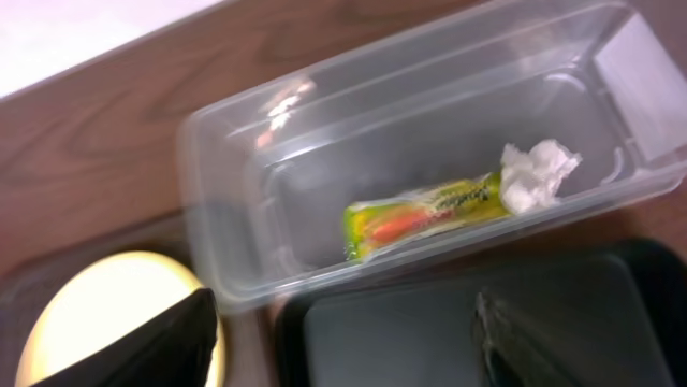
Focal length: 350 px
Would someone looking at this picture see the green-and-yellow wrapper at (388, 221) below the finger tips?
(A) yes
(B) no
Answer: B
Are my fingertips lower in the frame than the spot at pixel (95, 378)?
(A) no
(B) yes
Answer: A
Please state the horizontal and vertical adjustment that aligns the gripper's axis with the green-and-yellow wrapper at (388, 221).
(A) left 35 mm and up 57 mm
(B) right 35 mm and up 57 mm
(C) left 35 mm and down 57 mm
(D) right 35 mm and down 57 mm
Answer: D
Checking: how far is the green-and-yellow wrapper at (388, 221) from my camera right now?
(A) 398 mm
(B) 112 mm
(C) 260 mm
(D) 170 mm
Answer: C
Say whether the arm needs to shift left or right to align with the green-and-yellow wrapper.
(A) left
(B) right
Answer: B
